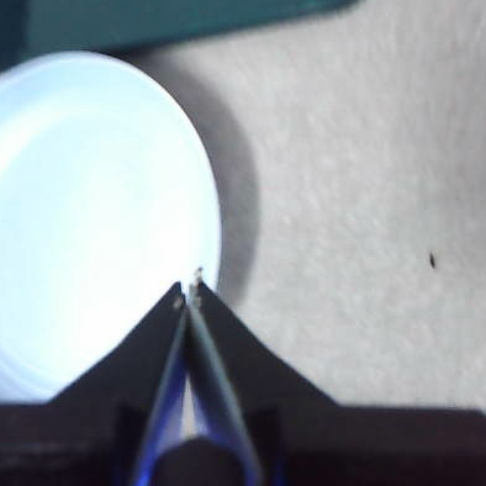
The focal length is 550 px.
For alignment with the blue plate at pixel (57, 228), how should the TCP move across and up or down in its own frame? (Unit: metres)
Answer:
It's 0.075m to the left and 0.063m down.
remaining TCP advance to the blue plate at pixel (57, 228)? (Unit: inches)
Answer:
7.1in in the pointing direction.
